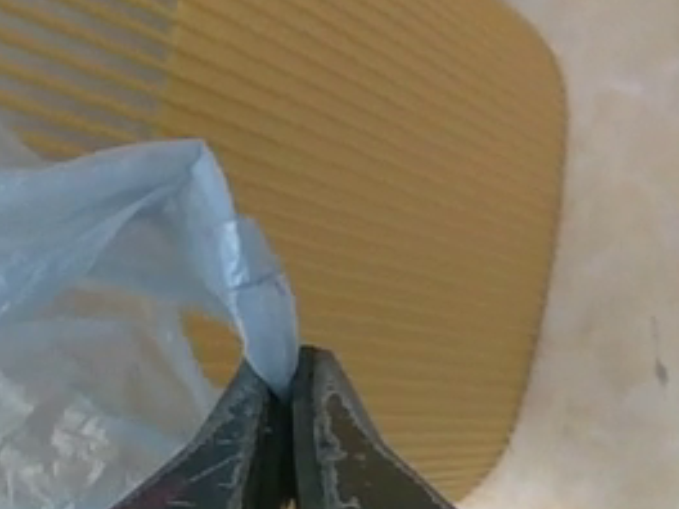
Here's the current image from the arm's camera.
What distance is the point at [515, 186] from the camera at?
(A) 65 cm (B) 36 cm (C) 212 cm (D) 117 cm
B
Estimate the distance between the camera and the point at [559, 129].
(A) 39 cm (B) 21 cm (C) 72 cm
A
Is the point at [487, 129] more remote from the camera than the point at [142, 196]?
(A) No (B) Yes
B
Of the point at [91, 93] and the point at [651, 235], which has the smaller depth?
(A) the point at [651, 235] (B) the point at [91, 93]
B
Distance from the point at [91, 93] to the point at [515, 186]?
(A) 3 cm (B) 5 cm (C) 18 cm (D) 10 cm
C
